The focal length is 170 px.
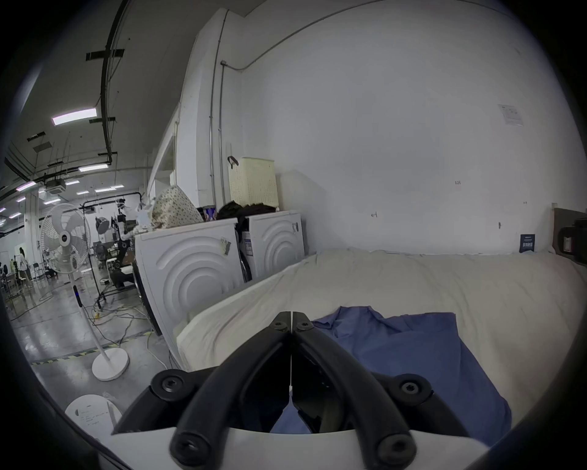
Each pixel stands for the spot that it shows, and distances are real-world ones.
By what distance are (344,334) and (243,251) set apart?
865 mm

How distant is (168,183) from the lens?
3.574 m

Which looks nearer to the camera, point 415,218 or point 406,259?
point 406,259

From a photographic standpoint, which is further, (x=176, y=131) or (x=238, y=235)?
(x=176, y=131)

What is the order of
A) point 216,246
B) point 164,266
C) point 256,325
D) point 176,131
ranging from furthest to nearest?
point 176,131, point 216,246, point 164,266, point 256,325

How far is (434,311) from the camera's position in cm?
38.8

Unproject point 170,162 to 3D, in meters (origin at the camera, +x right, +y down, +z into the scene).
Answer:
(-2.711, -1.614, 2.995)

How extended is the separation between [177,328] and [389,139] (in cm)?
162.6

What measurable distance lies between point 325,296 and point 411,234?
854mm

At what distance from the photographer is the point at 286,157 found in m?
1.616

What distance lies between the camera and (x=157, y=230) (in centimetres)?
64.1

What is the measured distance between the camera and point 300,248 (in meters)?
1.462

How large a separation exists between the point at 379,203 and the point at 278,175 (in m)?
1.040

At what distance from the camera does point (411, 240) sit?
1051 mm

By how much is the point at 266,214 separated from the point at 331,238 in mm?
617

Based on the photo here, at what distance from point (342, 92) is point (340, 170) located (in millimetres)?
716

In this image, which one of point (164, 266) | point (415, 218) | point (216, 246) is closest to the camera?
point (164, 266)

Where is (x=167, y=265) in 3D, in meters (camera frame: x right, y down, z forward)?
(-0.571, 0.135, 0.651)

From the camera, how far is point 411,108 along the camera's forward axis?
831mm

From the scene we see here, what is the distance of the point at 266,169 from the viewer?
1482 millimetres

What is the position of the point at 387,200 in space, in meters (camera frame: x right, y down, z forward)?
(0.673, -0.256, 1.118)

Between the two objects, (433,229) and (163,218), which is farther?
(433,229)

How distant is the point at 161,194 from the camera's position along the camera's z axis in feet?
2.230
